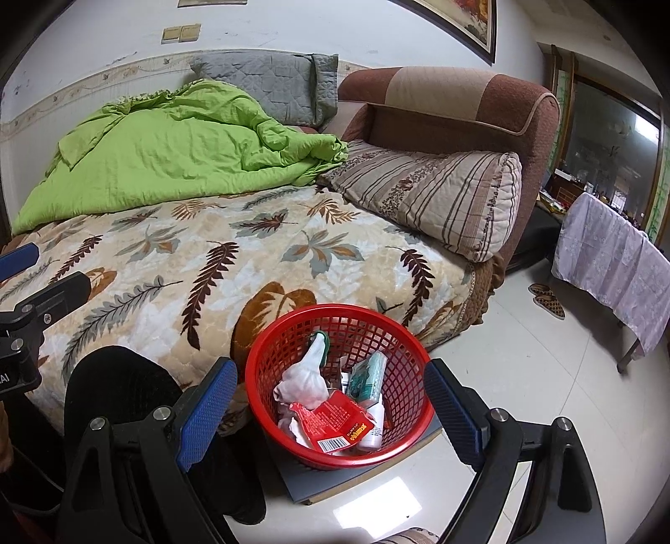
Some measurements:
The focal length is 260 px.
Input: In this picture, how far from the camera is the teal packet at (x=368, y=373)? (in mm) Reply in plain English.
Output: The teal packet at (x=368, y=373) has a depth from the camera of 304 millimeters.
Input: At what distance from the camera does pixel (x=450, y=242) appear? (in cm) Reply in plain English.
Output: Pixel (x=450, y=242) is at a depth of 50.2 centimeters.
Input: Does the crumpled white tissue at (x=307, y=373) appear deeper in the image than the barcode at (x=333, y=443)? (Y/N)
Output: Y
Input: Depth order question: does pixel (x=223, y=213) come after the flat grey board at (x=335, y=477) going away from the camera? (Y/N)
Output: Y
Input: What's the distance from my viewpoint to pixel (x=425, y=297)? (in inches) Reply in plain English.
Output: The depth of pixel (x=425, y=297) is 17.9 inches.
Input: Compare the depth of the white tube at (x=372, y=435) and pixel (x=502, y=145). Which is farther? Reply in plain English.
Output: Checking the white tube at (x=372, y=435) against pixel (x=502, y=145), the farther from the camera turns out to be pixel (x=502, y=145).
